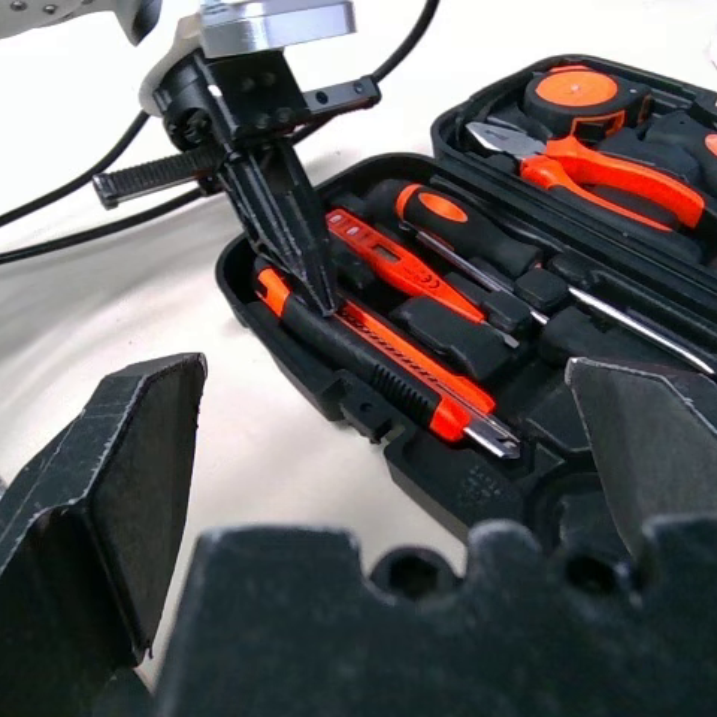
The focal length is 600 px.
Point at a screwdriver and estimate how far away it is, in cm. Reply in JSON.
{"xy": [439, 399], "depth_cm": 22.1}
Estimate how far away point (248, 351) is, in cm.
27.8
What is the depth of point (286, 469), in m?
0.238
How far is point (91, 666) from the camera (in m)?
0.064
